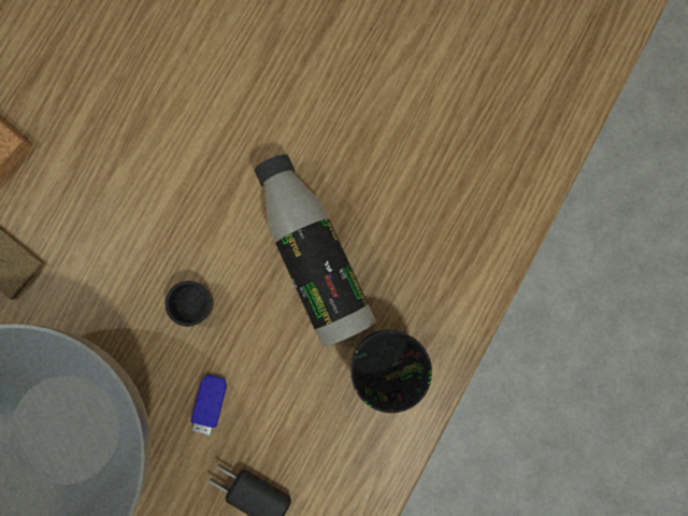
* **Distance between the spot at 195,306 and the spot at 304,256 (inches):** 4.3 inches
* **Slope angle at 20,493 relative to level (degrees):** 40 degrees
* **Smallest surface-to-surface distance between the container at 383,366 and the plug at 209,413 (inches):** 4.1 inches
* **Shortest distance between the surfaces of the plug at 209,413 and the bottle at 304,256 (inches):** 3.4 inches
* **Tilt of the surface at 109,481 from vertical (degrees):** 49 degrees
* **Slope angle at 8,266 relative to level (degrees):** 0 degrees
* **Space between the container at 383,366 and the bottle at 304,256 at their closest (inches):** 0.2 inches
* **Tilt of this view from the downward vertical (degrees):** 3 degrees
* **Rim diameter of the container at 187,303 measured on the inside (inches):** 1.2 inches
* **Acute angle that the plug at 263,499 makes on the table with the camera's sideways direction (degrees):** 30 degrees
